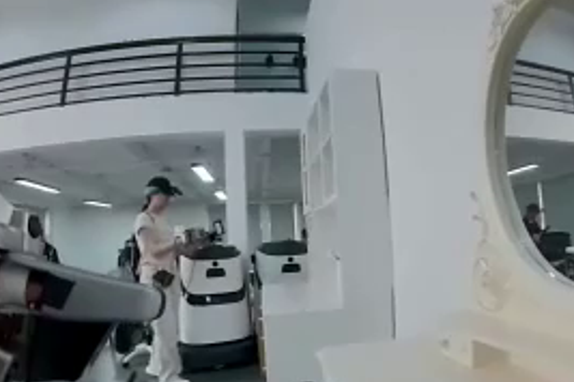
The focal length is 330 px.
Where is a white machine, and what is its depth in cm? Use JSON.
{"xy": [216, 310], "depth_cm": 242.6}
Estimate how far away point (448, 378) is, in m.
0.619
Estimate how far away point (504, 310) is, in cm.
68.4
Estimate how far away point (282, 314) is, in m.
1.364
